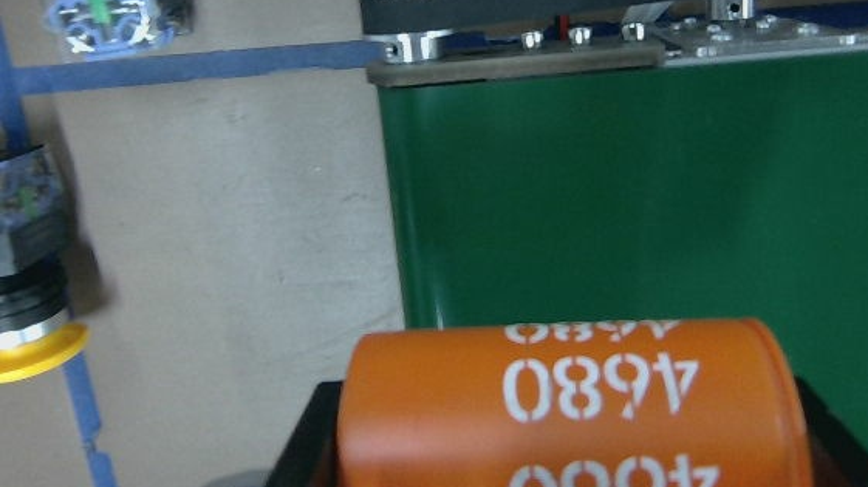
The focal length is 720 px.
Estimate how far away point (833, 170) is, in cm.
20.8
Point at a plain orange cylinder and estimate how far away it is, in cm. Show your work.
Position in the image: (661, 413)
Opposite edges: (339, 415), (802, 415)
Apparent span = 802 - 339 = 463 px
True span: about 7.2 cm
Distance from the camera = focal length * true span / apparent span = 720 * 7.2 / 463 = 11.2 cm
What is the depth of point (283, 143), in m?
0.272
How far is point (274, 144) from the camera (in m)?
0.272
